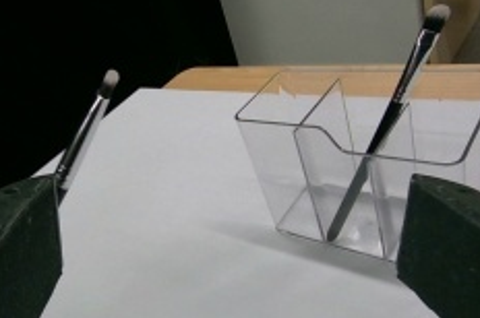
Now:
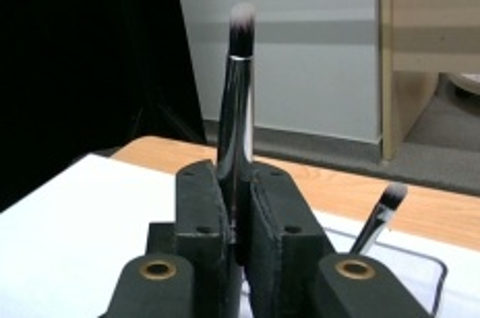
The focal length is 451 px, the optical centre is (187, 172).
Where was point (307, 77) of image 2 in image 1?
[343, 7]
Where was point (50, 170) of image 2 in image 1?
hidden
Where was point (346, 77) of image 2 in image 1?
[385, 1]
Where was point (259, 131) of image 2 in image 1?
hidden
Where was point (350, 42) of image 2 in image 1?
out of view
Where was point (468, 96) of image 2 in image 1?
out of view
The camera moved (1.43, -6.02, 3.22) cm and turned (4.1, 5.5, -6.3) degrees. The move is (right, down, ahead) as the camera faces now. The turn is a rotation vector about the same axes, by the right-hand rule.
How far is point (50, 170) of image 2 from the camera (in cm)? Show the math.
Same point in image 1: hidden, so can't triangulate
Depth ≈ 151.3 cm
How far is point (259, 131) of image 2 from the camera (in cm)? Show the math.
Same point in image 1: hidden, so can't triangulate
Depth ≈ 170.8 cm
